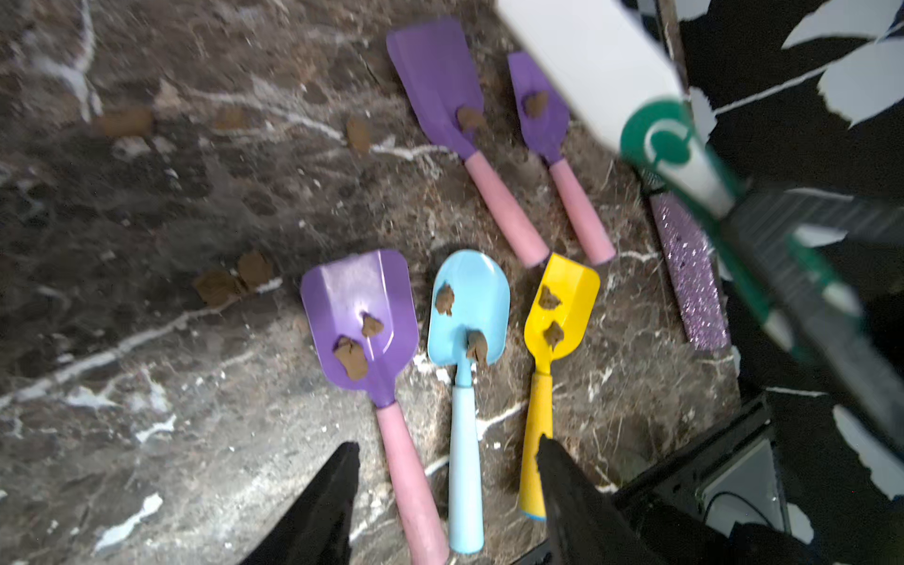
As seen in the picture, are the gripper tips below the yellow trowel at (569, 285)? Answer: yes
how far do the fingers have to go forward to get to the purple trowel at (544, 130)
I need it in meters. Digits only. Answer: 0.274
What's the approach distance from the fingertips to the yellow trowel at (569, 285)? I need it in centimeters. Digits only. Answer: 19.9
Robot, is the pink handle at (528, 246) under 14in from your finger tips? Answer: yes
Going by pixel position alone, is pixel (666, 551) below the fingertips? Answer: yes
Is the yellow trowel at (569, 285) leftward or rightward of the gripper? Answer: right
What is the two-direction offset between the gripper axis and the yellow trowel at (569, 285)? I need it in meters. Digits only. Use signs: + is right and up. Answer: +0.119, -0.055
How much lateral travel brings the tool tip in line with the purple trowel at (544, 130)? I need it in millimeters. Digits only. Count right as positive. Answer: +99
